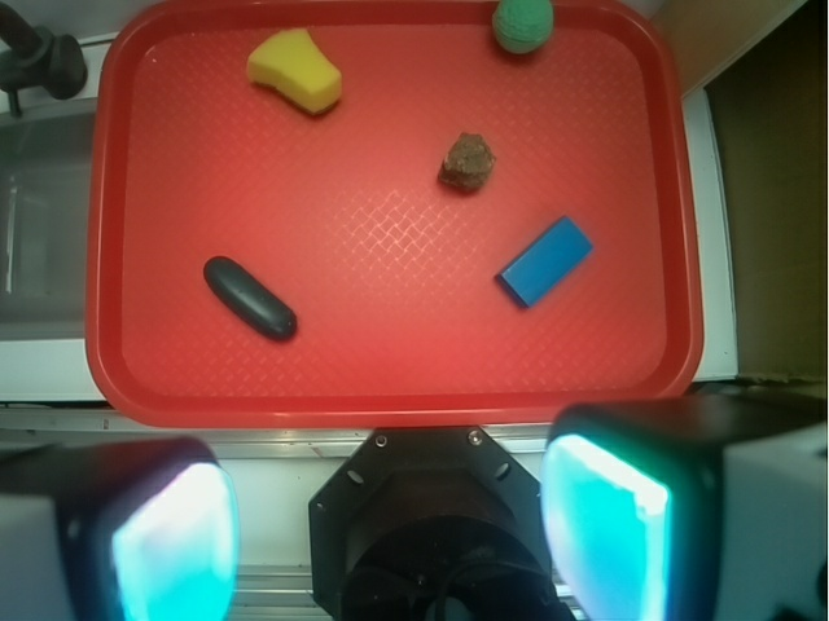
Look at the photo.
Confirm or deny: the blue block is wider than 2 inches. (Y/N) N
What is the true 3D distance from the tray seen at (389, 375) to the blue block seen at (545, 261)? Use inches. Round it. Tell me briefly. Roughly 5 inches.
